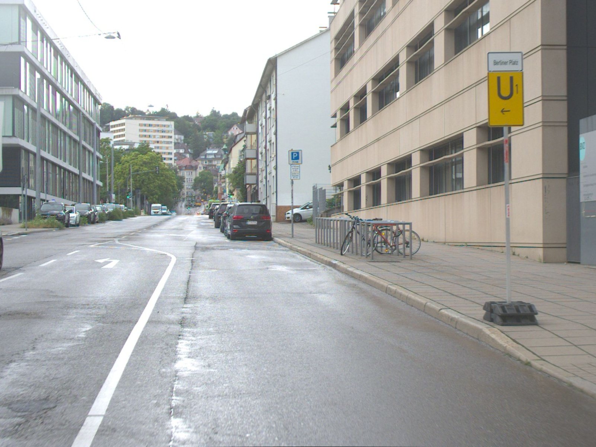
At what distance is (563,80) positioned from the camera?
29631 millimetres

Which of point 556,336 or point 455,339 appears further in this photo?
point 455,339

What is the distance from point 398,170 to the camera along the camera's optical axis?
5477cm

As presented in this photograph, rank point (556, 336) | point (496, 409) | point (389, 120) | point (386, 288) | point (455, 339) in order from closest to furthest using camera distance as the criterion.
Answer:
point (496, 409)
point (556, 336)
point (455, 339)
point (386, 288)
point (389, 120)

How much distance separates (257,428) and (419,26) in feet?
135

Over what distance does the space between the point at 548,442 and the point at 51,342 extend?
7.25m

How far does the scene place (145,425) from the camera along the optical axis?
346 inches

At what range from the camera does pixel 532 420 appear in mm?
8854

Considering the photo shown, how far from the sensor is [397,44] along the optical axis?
54690mm

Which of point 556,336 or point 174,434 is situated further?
point 556,336

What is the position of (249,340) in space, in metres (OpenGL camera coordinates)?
(-0.54, -1.27, -13.97)

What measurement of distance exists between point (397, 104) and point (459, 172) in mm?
9181

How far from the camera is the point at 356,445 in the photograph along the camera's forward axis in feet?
26.4

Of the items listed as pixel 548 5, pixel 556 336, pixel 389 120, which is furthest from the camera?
pixel 389 120

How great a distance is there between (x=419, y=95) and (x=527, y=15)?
1676 centimetres

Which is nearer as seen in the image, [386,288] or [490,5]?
[386,288]

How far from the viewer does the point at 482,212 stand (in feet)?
123

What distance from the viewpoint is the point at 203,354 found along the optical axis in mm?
12551

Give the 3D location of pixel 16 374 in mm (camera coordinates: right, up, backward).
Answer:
(-2511, -1336, -11411)

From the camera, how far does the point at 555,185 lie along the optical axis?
2958 centimetres

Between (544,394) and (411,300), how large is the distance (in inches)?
355

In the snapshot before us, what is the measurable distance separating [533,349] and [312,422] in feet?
14.1

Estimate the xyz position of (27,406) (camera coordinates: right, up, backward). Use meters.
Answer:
(-2.04, -1.37, -9.64)
